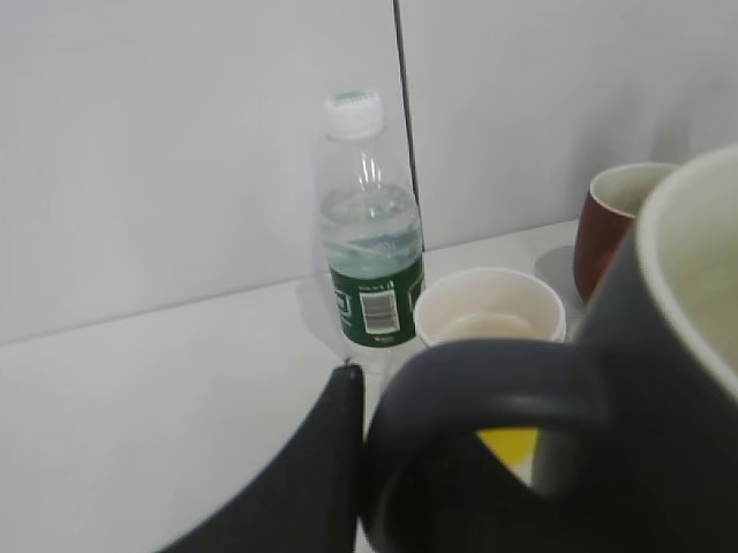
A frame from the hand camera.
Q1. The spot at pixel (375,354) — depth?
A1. 34.8 cm

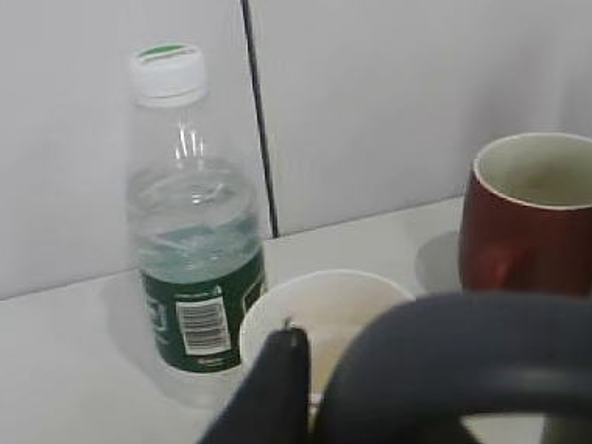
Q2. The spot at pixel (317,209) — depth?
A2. 49.5 cm

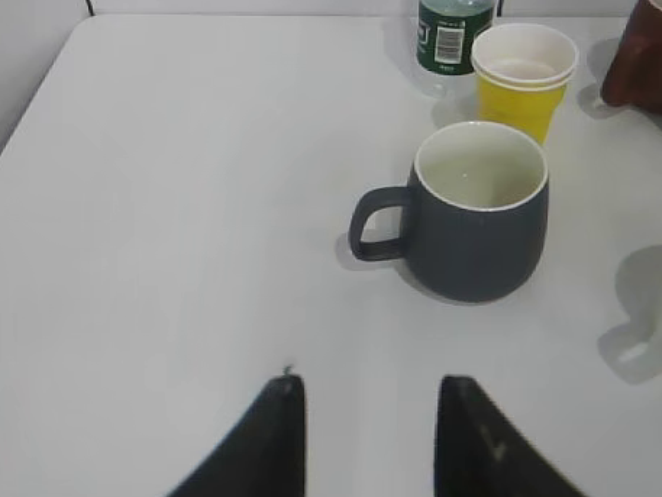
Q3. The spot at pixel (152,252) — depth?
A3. 47.2 cm

